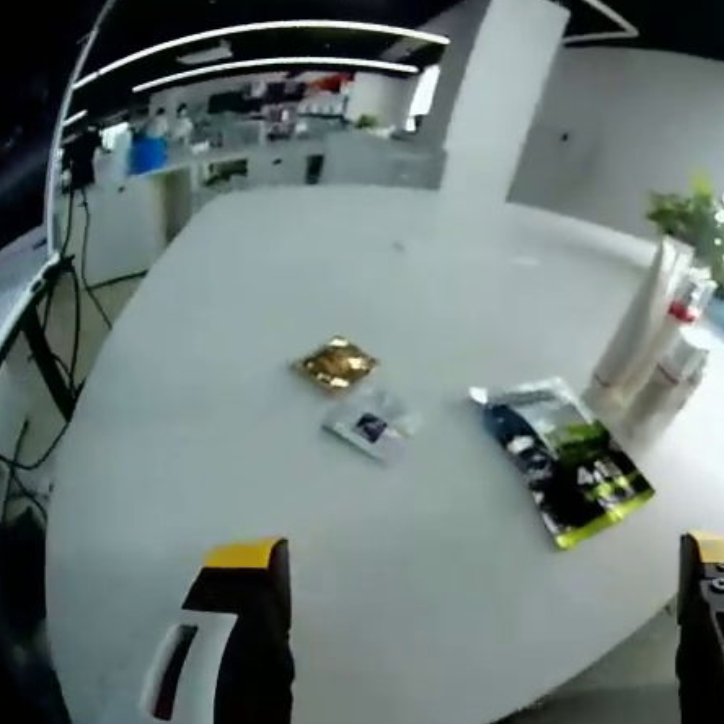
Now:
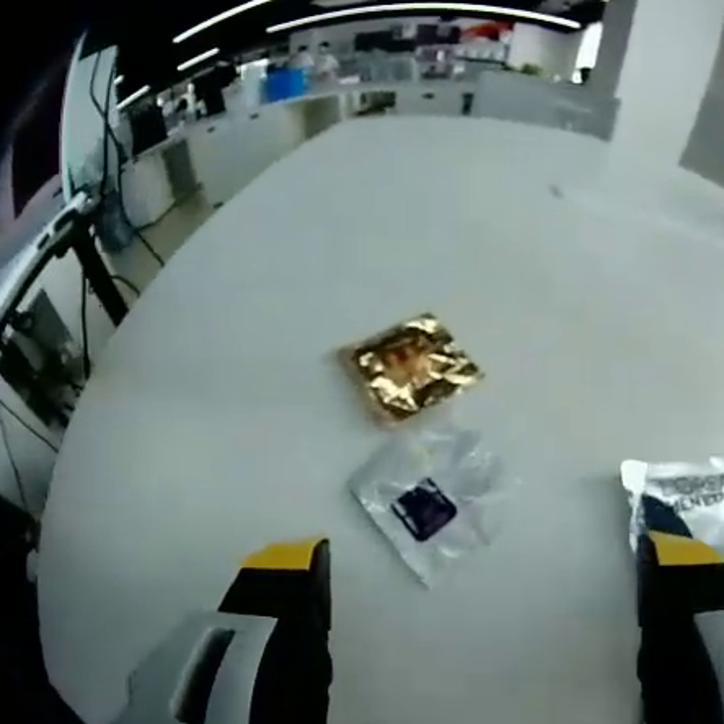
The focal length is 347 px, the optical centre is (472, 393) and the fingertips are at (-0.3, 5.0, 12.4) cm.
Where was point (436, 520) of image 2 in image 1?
[378, 430]
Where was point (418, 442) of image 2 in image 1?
[355, 399]
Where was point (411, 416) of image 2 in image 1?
[346, 389]
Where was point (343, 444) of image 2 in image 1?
[307, 411]
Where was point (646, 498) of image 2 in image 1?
[498, 406]
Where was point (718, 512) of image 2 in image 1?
[544, 407]
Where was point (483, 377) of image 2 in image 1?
[381, 364]
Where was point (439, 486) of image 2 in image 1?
[375, 415]
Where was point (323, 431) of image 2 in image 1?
[295, 405]
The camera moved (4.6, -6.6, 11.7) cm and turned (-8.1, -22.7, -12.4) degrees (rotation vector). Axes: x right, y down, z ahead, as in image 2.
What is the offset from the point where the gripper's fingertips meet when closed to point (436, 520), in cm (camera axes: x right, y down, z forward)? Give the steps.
Same point in image 1: (378, 430)
Lens distortion: small
Without the rotation = (378, 430) rotated by (8.1, 22.7, 12.4) degrees = (517, 375)
Disparity in y = 375 - 520 = -145 px
Pixels from centre = 375 - 393 = -18 px
Depth = (focal length * move down - pixels from centre * move ahead) / disparity = (347 * (-6.6) - (-18) * 11.7) / (-145) = (-2290.2 - (-210.6)) / (-145) = -2079.6 / (-145) = 14.3 cm
Right of the camera: about -1.6 cm
Down from the camera: about 5.6 cm
From the fingertips = (right, down, depth) - fingertips = (-1.6, 5.6, 14.3) - (-0.3, 5.0, 12.4) = (-1.3, 0.6, 1.9) cm
Would closing now pinch that exact spot? no
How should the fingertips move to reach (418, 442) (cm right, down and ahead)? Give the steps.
Same point in image 1: (355, 399)
Lens distortion: small
Without the rotation = (355, 399) rotated by (8.1, 22.7, 12.4) degrees = (502, 341)
Disparity in y = 341 - 442 = -101 px
Pixels from centre = 341 - 393 = -52 px
Depth = (focal length * move down - pixels from centre * move ahead) / disparity = (347 * (-6.6) - (-52) * 11.7) / (-101) = (-2290.2 - (-608.4)) / (-101) = -1681.8 / (-101) = 16.7 cm
Right of the camera = (x - centre x) * depth / focal length = (418 - 472) * 16.7 / 347 = -2.6 cm
Down from the camera = (y - centre y) * depth / focal length = (442 - 393) * 16.7 / 347 = 2.4 cm
From the fingertips = (right, down, depth) - fingertips = (-2.6, 2.4, 16.7) - (-0.3, 5.0, 12.4) = (-2.3, -2.6, 4.3) cm
Would closing now pinch that exact spot? no
